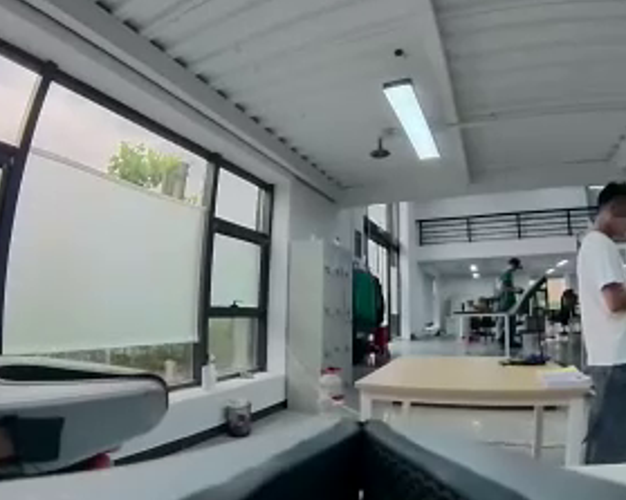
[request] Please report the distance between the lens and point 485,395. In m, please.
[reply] Approximately 1.177 metres
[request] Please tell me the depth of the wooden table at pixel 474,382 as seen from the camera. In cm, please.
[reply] Approximately 132.9 centimetres
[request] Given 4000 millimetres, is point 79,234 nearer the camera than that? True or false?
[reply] True
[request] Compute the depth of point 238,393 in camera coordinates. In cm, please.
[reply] Approximately 302.7 centimetres
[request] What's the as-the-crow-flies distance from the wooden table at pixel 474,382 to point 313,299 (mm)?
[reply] Approximately 2382 millimetres
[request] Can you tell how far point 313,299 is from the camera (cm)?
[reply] Approximately 360.1 centimetres
